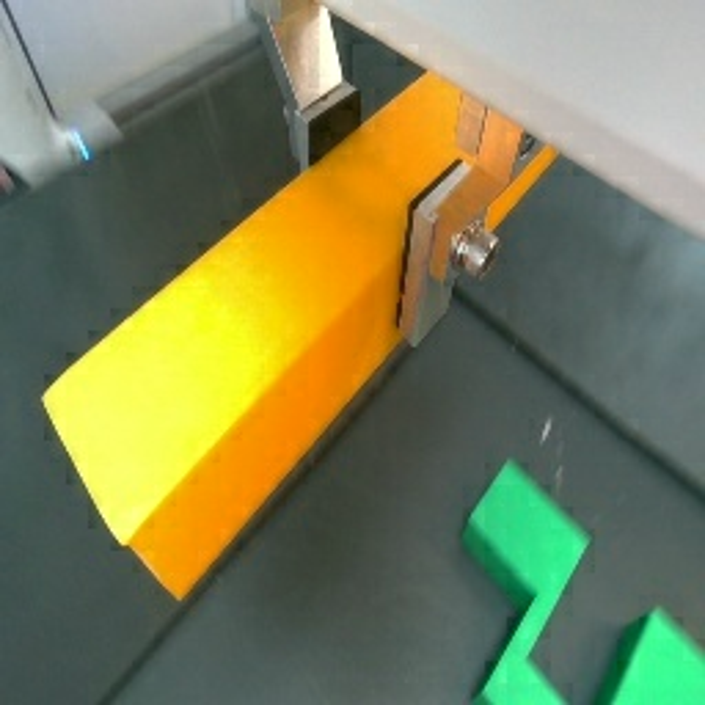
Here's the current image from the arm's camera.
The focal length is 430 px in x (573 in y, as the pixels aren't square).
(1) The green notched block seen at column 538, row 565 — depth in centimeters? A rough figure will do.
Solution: 26 centimeters
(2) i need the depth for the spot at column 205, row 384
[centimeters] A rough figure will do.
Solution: 11 centimeters
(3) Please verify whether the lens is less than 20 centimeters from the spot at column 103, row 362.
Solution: yes
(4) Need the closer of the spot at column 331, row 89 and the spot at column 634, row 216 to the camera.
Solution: the spot at column 331, row 89
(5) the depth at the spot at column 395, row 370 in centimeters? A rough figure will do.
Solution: 37 centimeters
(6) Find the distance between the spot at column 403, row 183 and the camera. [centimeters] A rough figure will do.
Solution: 14 centimeters
